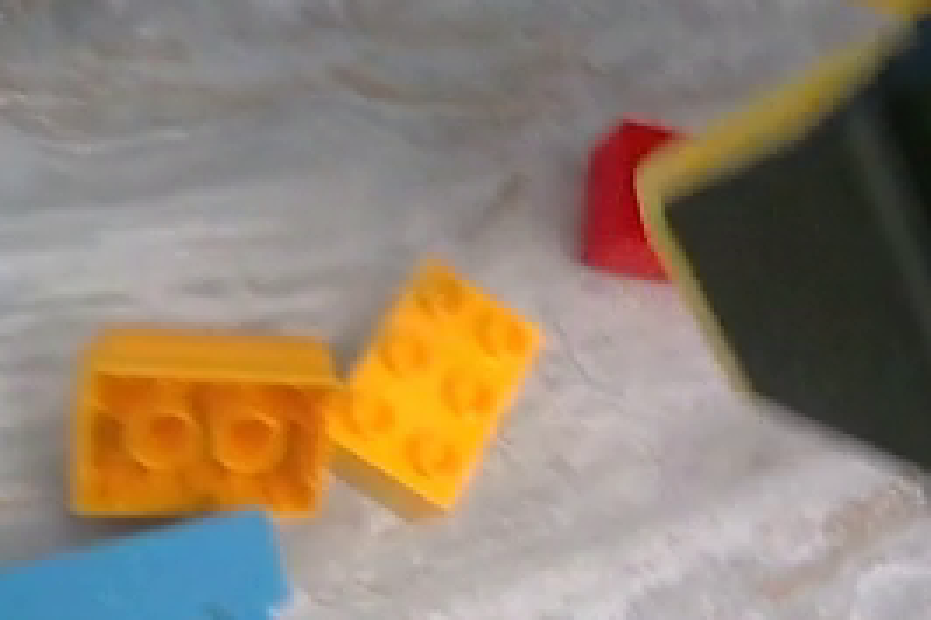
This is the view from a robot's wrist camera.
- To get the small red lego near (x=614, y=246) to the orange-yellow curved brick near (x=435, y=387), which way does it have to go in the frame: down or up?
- down
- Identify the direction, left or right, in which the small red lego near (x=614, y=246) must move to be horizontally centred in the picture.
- left
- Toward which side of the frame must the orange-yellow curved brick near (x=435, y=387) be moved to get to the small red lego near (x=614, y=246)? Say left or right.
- right
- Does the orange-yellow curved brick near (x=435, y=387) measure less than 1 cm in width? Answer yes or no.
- no
